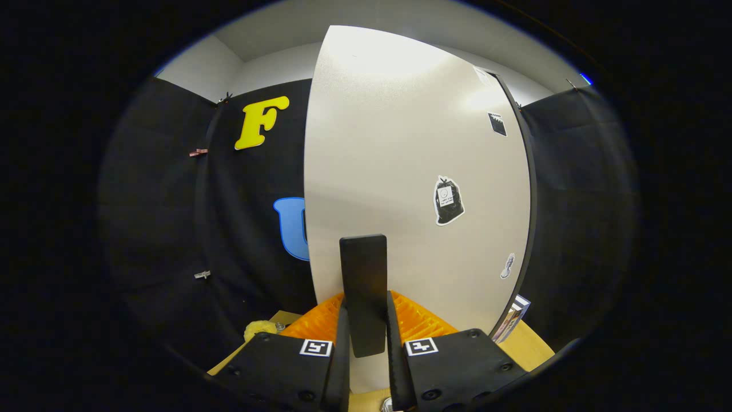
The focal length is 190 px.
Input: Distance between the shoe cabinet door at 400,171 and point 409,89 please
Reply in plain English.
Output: 11 cm
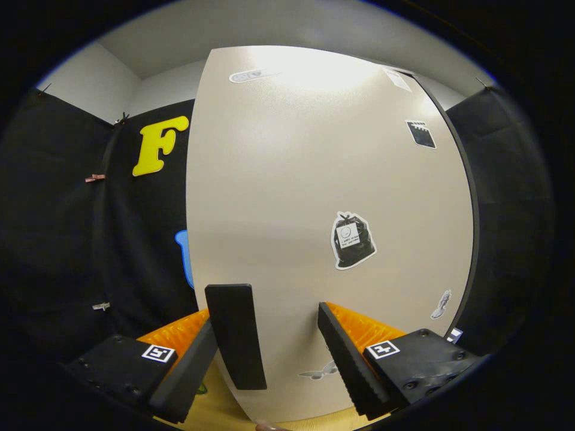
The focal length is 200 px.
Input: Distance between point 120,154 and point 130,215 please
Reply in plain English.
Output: 37 cm
